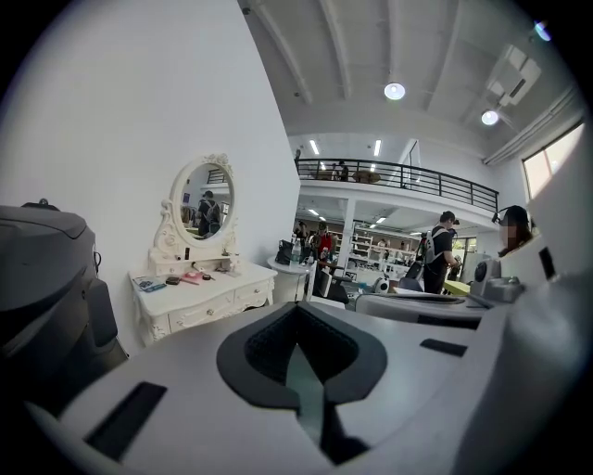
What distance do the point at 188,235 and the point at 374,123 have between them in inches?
205.23

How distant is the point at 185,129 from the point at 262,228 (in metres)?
1.173

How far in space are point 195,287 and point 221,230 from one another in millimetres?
549

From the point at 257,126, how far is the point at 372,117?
13.406 ft

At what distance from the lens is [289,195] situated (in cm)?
206.8

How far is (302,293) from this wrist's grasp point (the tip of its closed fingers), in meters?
1.495

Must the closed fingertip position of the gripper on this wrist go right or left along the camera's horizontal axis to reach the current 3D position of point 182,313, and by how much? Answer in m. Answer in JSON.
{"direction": "left", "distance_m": 0.447}

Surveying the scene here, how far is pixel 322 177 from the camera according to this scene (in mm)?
4001

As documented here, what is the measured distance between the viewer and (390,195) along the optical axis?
3097 mm

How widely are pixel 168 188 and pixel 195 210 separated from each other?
245 millimetres

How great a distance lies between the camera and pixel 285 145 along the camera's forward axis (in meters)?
1.648

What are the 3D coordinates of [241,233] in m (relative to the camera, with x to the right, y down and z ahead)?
(-0.485, -0.029, 1.256)

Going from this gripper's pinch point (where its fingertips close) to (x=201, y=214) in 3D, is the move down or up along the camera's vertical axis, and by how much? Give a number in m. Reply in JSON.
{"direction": "up", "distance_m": 0.206}

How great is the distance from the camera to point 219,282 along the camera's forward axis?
72.7 centimetres

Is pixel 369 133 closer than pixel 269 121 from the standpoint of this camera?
No

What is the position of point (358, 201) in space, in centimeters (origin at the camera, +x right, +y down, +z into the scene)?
(175.8, -94.2, 353.6)

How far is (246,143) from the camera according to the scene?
1041mm

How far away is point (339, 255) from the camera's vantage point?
11.686 feet

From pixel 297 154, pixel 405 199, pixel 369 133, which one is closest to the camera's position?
pixel 405 199

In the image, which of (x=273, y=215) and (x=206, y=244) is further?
(x=273, y=215)

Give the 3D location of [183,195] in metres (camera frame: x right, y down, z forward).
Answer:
(-0.682, -0.257, 0.723)

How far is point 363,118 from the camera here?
3154 millimetres

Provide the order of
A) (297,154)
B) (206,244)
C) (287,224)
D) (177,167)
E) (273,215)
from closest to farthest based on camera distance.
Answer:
(177,167) → (206,244) → (273,215) → (287,224) → (297,154)

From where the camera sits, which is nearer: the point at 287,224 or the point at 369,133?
the point at 287,224

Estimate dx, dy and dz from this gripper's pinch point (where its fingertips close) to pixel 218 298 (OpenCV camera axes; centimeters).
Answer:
(-38.6, 25.9, 51.1)

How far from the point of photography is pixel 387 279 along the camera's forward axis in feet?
9.170

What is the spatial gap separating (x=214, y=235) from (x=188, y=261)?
351mm
